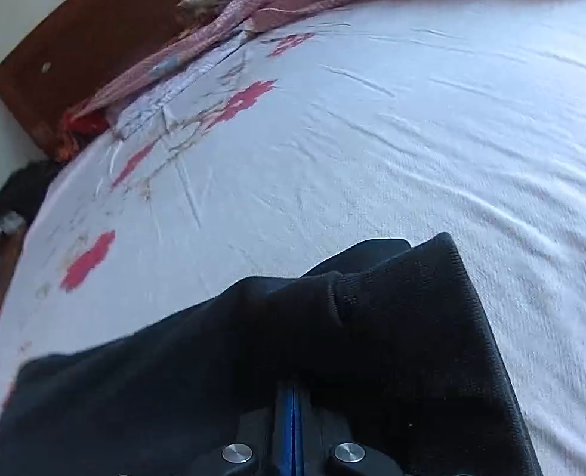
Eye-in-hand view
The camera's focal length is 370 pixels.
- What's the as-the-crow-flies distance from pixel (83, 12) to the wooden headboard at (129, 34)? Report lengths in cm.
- about 29.5 centimetres
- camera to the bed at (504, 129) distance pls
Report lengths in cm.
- about 21.7 centimetres
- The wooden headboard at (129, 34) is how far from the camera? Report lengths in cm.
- about 148.9 centimetres
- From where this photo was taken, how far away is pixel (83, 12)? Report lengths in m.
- about 1.356 metres
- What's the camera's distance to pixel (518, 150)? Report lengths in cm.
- about 19.9 centimetres
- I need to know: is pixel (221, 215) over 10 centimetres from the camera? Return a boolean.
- true
